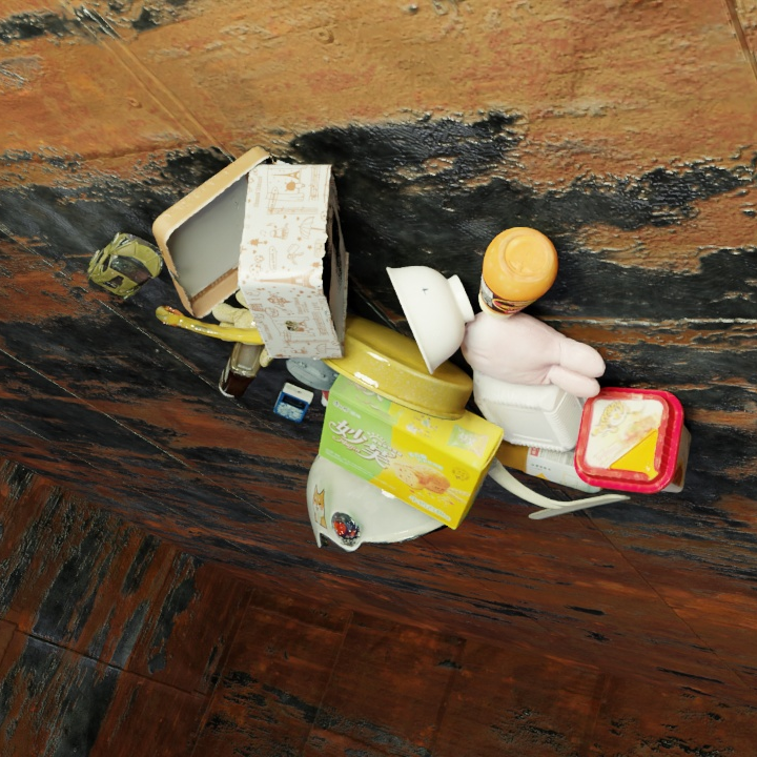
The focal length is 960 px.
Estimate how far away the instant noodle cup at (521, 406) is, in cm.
116.1
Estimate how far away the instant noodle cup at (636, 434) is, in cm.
111.1
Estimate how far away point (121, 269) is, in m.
1.189
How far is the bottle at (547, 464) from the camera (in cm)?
127.4
